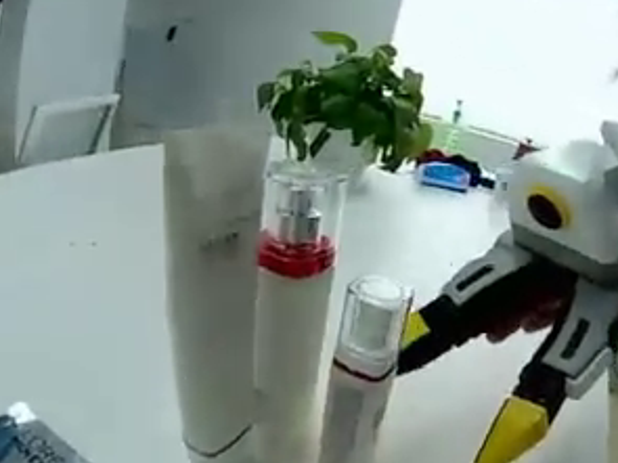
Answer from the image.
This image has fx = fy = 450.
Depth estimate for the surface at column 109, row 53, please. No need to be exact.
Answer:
2.63 meters.
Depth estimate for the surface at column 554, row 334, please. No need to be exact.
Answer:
0.21 meters.
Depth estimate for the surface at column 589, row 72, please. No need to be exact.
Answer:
1.86 meters.
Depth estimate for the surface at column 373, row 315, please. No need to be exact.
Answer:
0.20 meters.
